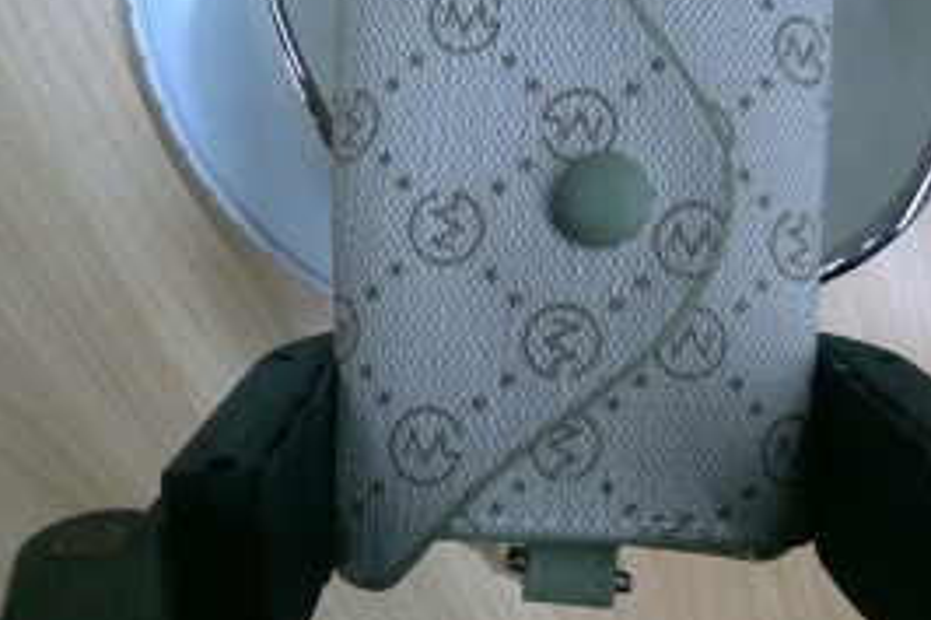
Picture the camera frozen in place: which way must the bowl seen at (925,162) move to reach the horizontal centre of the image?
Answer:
left
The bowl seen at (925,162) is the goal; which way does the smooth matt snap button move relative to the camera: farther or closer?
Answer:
farther
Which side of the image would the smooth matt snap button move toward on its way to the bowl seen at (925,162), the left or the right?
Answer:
right
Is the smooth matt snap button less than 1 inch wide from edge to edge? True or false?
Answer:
true
